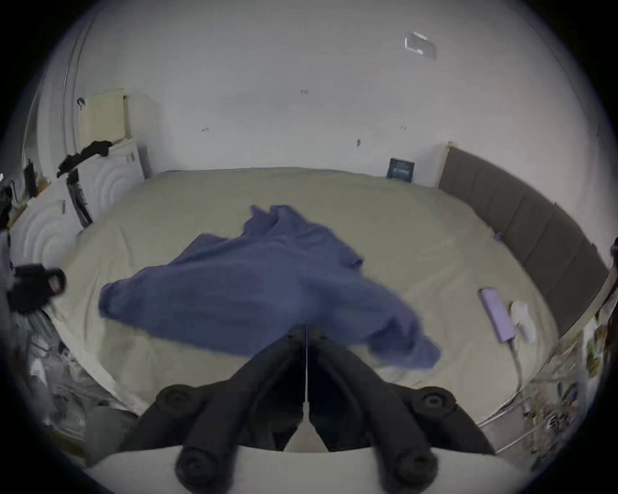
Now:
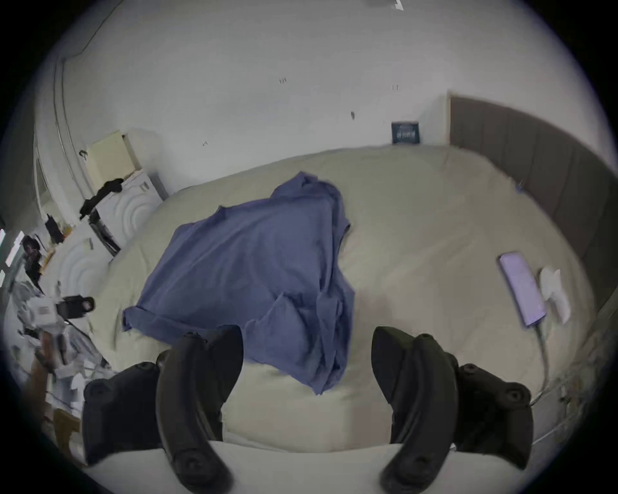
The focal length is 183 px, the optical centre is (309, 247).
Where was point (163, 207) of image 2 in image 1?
[145, 187]
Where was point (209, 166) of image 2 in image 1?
[202, 155]
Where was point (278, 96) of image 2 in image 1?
[294, 105]
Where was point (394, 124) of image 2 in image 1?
[393, 160]
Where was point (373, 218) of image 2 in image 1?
[379, 245]
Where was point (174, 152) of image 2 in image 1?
[170, 130]
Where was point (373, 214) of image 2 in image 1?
[378, 241]
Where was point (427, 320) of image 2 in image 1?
[428, 338]
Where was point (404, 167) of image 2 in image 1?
[400, 203]
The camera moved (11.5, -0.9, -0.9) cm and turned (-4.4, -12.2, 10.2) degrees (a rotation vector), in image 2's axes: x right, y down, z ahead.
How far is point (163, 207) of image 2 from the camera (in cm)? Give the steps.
Same point in image 1: (145, 187)
Lens distortion: too large to triangulate
Estimated depth ≈ 97.9 cm
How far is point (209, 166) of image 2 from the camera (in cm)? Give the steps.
Same point in image 1: (202, 155)
Lens distortion: too large to triangulate
Estimated depth ≈ 111.6 cm
